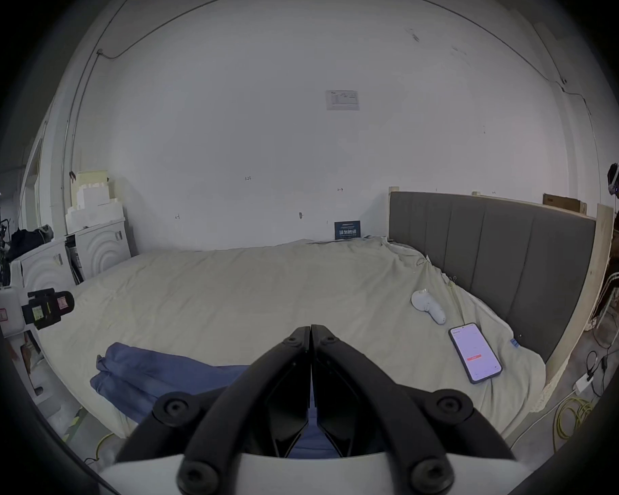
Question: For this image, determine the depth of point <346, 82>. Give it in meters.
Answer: 0.99 meters

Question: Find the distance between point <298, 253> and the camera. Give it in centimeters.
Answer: 102 centimeters

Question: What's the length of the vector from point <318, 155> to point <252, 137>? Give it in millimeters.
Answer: 465 millimeters

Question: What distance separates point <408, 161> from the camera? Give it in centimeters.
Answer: 113 centimeters

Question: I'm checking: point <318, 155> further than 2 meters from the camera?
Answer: no

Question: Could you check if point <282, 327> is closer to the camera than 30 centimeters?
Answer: no

